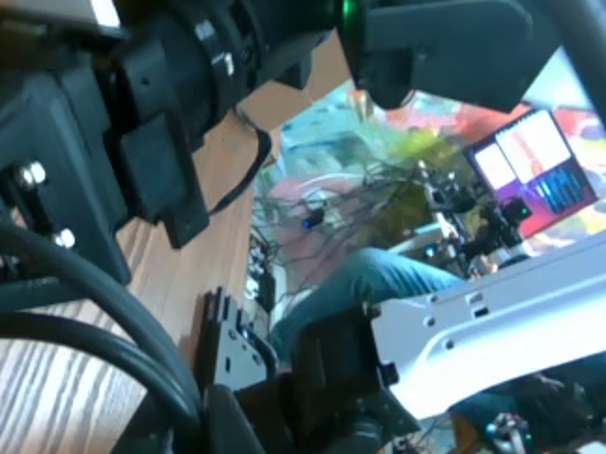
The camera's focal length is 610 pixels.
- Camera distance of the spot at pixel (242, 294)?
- around 0.644 meters
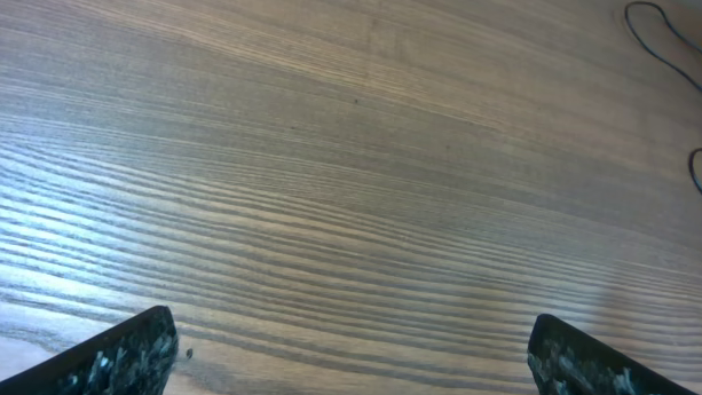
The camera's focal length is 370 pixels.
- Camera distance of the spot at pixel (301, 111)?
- around 0.319 meters
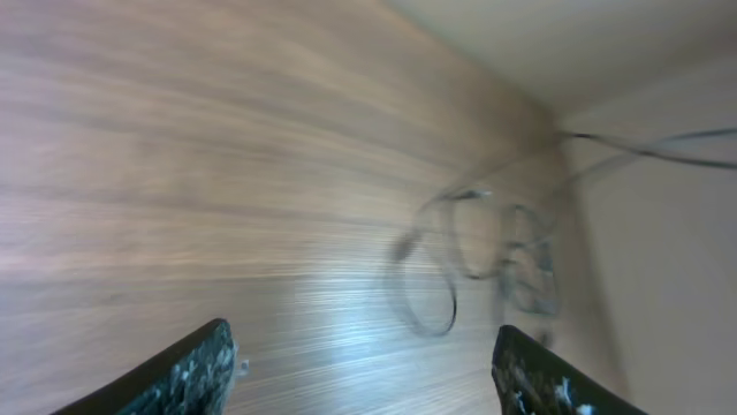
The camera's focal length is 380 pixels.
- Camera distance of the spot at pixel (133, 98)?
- around 0.273 meters
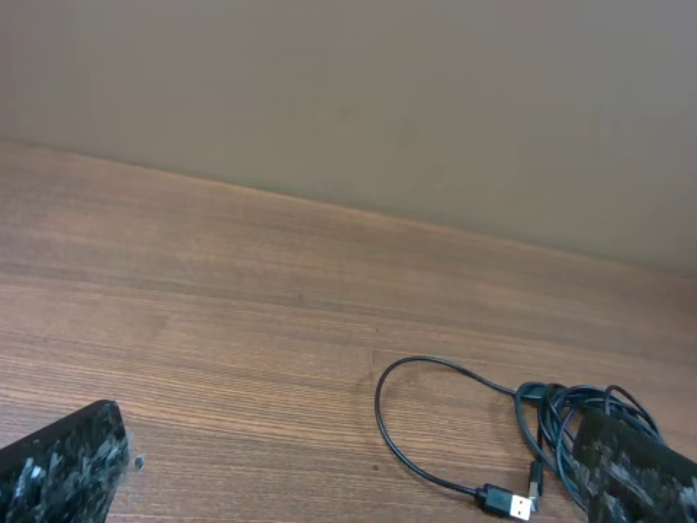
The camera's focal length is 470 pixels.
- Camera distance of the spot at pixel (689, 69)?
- around 0.565 meters
